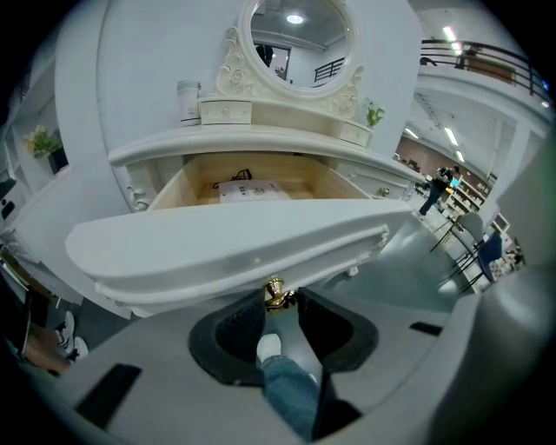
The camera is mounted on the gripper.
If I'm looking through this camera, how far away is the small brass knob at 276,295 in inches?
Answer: 3.9
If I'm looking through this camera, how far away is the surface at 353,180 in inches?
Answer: 12.7
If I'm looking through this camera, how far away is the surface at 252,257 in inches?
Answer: 3.3
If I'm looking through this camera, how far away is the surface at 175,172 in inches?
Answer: 7.8
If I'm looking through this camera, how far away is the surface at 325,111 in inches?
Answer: 19.0
